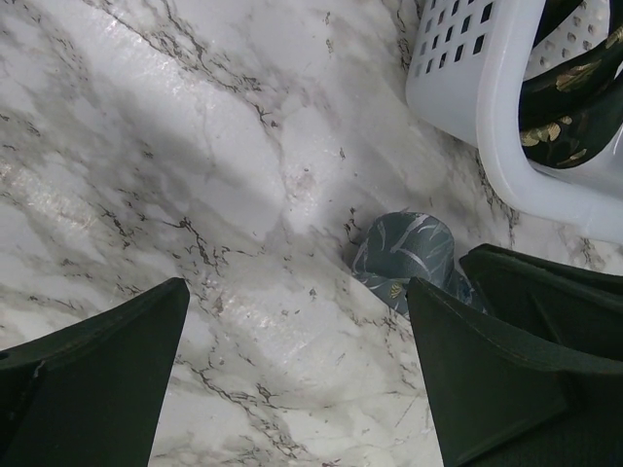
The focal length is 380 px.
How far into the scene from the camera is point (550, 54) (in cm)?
23.5

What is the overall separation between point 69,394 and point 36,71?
13.6 cm

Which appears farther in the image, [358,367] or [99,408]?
[358,367]

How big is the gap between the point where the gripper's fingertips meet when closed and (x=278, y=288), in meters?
0.070

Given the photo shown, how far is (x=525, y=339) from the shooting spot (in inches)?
3.40

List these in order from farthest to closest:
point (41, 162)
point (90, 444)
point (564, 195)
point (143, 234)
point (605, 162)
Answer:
point (605, 162) > point (143, 234) > point (41, 162) > point (564, 195) > point (90, 444)

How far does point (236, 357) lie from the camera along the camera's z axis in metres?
0.220

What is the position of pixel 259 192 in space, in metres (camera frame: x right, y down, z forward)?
(-0.029, -0.024, 0.197)

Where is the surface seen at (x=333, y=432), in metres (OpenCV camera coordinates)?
(0.013, 0.136, 0.265)

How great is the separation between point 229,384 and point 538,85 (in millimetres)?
219

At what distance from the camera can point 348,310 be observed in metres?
0.240

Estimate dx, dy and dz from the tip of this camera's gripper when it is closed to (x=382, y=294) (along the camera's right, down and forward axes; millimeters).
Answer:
(43, 11, 56)

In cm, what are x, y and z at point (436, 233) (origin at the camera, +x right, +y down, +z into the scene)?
(5.9, -0.3, 18.6)

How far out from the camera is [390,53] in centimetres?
20.3

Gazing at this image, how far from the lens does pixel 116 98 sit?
0.533 ft

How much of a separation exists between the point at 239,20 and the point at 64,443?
6.71 inches

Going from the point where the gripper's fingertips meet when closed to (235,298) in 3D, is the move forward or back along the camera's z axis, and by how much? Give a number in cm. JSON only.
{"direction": "forward", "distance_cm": 6.0}

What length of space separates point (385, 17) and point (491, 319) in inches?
6.58

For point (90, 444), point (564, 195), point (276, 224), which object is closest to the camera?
point (90, 444)

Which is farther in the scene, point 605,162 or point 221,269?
point 605,162

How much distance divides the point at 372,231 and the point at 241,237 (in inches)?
2.72

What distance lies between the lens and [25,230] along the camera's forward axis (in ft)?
0.536

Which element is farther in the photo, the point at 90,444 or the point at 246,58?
the point at 246,58

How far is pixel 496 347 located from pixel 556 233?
0.861ft

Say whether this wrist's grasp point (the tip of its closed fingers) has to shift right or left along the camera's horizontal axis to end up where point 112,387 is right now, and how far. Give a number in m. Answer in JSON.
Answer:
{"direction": "left", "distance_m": 0.044}

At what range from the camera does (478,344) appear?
0.284 feet

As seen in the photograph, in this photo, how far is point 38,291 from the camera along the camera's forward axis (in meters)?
0.172
